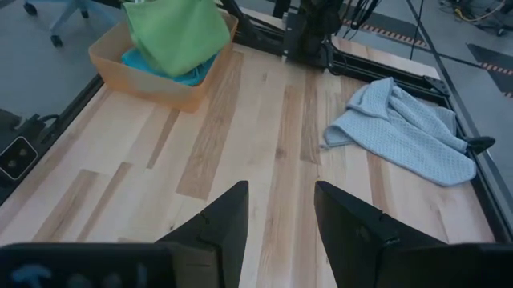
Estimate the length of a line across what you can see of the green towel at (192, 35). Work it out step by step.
Actual size ≈ 16.2 cm
Endpoints: (133, 40), (228, 33)
Size in the image = √((228 − 133)² + (40 − 33)²) = 95 px
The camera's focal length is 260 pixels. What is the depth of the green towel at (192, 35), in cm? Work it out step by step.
Depth = focal length × actual size / size in the image = 260 × 16.2 / 95 = 44.3 cm
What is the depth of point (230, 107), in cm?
48.7
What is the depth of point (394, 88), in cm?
59.6
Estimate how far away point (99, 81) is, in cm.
45.0
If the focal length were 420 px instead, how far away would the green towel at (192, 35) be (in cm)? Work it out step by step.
Depth = focal length × actual size / size in the image = 420 × 16.2 / 95 = 71.6 cm
